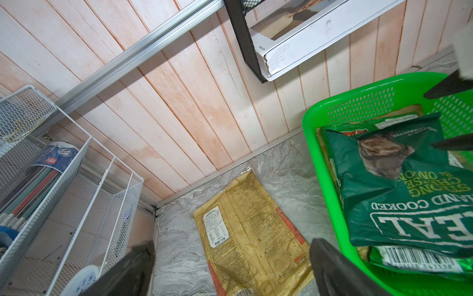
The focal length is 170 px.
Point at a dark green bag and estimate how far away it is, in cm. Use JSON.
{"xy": [406, 196], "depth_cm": 24.4}
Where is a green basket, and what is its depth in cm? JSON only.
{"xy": [398, 91], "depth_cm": 34.6}
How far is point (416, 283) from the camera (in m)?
0.222
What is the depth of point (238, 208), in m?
0.423
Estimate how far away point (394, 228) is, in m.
0.231
